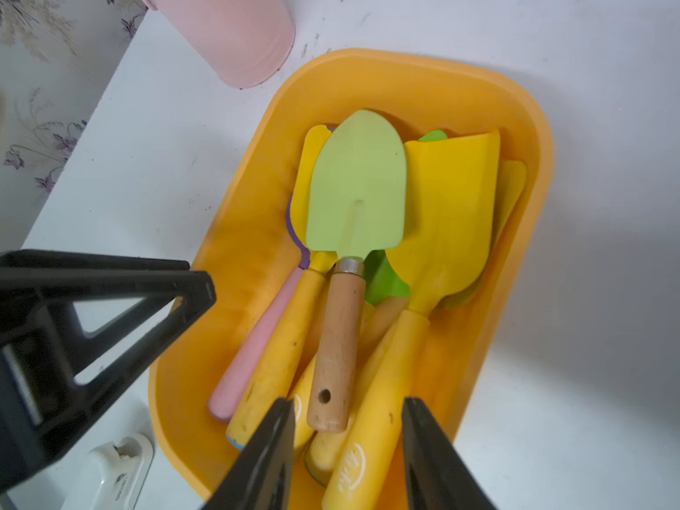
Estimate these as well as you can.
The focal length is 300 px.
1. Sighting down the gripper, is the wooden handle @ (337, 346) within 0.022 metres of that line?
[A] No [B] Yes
A
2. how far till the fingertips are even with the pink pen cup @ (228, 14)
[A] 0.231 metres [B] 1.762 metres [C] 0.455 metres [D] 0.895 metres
A
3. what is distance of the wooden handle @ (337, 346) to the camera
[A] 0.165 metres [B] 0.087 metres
A
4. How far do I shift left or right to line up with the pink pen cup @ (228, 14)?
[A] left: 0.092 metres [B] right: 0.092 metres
A
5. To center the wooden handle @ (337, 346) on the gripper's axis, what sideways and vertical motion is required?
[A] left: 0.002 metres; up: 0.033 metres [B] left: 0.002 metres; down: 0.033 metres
B
